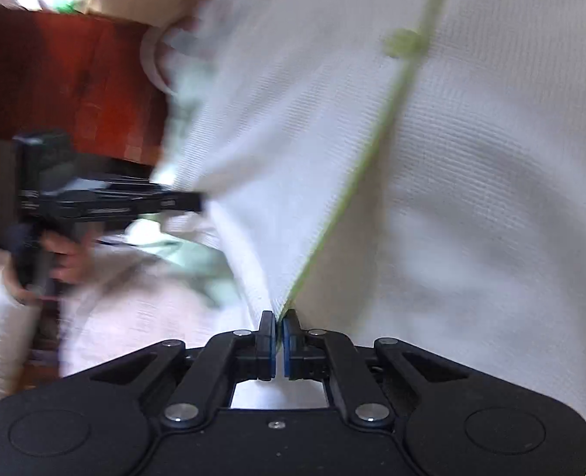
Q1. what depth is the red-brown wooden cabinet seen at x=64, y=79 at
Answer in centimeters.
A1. 55.2

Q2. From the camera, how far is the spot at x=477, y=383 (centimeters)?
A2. 6.1

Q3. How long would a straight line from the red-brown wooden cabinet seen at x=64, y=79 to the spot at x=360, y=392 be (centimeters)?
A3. 84.7

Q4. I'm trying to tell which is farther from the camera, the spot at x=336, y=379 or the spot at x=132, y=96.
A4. spot at x=132, y=96

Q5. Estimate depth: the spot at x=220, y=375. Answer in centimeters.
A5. 6.9

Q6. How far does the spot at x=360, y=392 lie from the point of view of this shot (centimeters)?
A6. 6.3

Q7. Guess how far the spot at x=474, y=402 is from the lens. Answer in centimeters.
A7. 5.5

